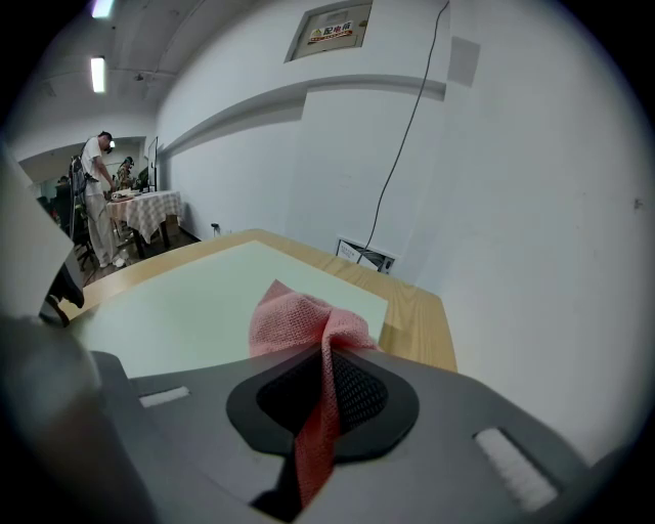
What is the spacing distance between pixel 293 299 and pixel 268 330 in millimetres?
34

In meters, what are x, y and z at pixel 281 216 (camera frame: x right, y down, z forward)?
(-0.299, -0.338, 0.997)

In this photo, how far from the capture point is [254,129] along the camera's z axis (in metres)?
0.861

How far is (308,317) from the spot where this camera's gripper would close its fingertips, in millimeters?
19

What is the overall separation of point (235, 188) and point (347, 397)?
1.510 meters

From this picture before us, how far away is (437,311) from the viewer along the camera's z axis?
273mm

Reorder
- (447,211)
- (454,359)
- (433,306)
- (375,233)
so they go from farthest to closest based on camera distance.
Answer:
(375,233)
(447,211)
(433,306)
(454,359)

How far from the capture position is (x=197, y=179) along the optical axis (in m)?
1.391

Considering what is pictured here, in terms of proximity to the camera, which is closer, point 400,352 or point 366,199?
point 400,352

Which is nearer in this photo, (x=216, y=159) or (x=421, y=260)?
(x=421, y=260)

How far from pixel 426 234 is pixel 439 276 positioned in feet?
0.772

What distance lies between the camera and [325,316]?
0.398 ft

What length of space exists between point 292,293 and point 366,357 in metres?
0.077

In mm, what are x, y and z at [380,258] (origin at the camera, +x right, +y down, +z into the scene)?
(261, -38, 721)

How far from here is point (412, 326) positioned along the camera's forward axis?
228mm

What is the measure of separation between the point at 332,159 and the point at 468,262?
0.689 metres

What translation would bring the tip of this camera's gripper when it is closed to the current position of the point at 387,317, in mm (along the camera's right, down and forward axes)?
(109, 33, 135)

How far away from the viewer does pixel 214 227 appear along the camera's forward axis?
1.461 meters

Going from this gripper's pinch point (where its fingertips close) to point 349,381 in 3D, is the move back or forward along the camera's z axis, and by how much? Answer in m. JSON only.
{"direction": "back", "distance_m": 0.028}

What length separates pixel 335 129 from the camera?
0.581m

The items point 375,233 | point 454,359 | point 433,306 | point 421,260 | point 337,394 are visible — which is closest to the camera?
point 337,394

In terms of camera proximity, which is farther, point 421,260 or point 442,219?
point 421,260

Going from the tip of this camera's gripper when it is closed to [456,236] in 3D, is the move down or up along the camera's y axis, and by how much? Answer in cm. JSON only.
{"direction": "up", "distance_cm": 13.2}

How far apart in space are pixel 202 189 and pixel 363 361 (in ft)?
7.116

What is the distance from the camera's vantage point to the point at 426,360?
173 millimetres

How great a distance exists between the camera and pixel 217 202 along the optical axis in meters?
1.310

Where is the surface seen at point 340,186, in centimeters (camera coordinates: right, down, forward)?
(6.7, -37.5, 67.9)
